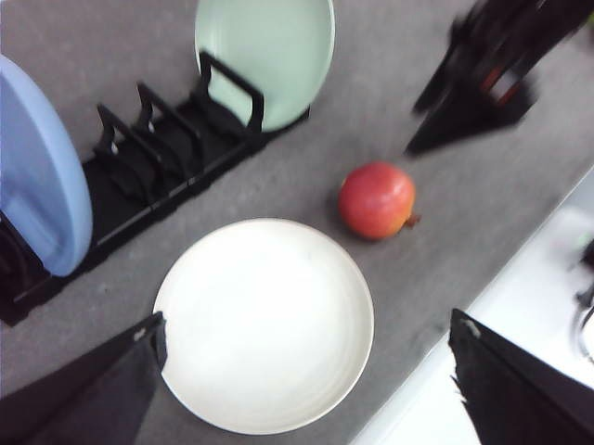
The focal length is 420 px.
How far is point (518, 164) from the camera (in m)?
0.56
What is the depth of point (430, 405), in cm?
38.9
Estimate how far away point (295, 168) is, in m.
0.53
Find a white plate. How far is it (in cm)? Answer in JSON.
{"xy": [264, 303], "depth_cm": 42.3}
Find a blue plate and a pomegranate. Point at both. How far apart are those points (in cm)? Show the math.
Blue plate: at (44, 192), depth ≈ 40.4 cm
Pomegranate: at (376, 198), depth ≈ 42.9 cm
Gap across the image ≈ 32.1 cm
Depth gap = 42.9 - 40.4 = 2.5 cm
Distance = √(gap across the image² + depth gap²) = √(32.1² + 2.5²) = 32.2 cm
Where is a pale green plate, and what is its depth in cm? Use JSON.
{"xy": [277, 42], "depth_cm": 50.8}
